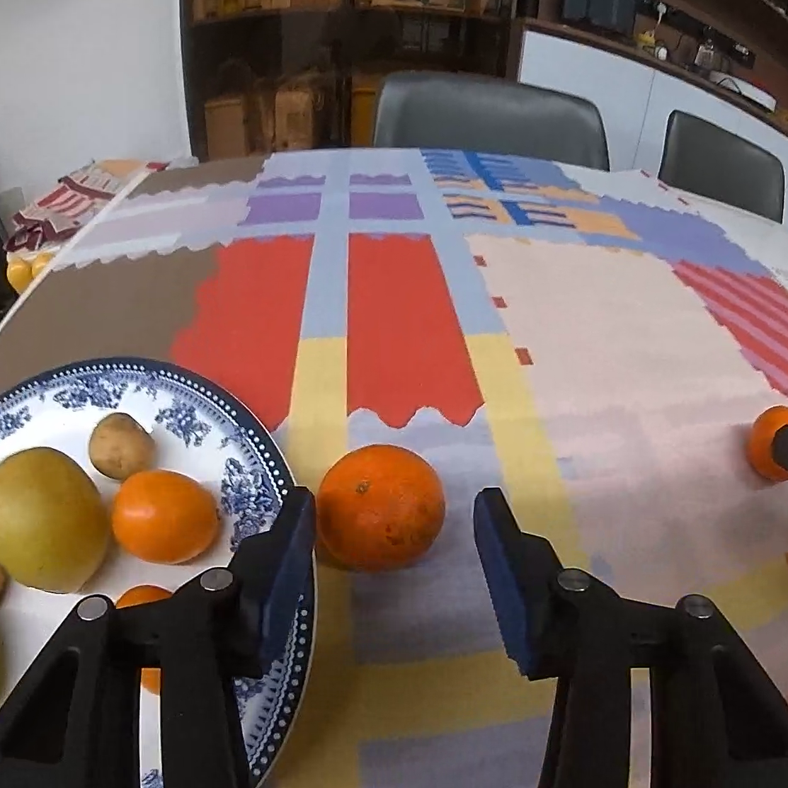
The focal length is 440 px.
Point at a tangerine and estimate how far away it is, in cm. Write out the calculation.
Position in the image: (381, 502)
Edges: (380, 444), (380, 570)
Span in the image = 570 − 444 = 126 px
Physical span ≈ 3.8 cm
Depth = focal length × physical span / span in the image = 440 × 3.8 / 126 = 13.3 cm
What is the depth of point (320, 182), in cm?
38.7
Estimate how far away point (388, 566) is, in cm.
12.4
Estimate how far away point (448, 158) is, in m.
0.47
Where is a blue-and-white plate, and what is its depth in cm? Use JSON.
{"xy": [204, 432], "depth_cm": 15.9}
